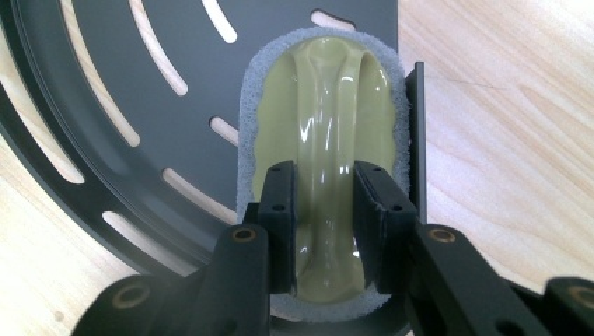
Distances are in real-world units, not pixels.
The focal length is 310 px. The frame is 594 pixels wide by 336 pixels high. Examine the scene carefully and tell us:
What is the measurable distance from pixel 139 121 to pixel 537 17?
8.90 inches

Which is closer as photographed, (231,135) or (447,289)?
(447,289)

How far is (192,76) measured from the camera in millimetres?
173

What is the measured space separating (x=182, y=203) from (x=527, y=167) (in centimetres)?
19.2

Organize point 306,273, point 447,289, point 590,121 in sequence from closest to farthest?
point 447,289 → point 306,273 → point 590,121

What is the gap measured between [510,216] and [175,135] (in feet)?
0.629

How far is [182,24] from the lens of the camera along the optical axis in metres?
0.172

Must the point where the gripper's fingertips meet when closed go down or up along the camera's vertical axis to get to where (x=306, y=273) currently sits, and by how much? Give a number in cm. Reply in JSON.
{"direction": "down", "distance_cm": 2.6}

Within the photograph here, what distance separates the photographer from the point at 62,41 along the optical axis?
0.175 meters

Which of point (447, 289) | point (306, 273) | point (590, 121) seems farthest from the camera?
point (590, 121)

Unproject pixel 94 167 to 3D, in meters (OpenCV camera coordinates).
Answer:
(-0.117, -0.001, 0.175)

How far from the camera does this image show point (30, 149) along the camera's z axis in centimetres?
14.4

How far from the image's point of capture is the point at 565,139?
0.162 m

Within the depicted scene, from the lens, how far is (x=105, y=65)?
0.575 ft

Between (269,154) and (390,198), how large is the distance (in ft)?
0.183

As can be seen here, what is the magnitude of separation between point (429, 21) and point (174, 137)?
156 mm

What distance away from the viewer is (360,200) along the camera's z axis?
0.090m

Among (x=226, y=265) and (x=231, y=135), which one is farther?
(x=231, y=135)

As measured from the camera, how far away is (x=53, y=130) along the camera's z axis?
6.60 inches

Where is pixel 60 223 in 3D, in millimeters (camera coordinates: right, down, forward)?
(-140, 33, 180)

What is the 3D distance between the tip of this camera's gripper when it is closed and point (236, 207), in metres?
0.075

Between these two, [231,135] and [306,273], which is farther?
[231,135]

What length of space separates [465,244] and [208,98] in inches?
5.85

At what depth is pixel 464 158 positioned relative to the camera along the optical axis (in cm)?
16.6

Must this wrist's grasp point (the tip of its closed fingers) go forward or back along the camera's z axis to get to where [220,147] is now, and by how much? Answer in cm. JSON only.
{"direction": "forward", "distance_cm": 6.1}

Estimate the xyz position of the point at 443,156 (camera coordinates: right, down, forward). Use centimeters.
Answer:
(8.1, -0.7, 16.6)

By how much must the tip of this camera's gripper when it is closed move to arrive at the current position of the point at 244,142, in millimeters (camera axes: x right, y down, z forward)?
(-33, -21, 32)
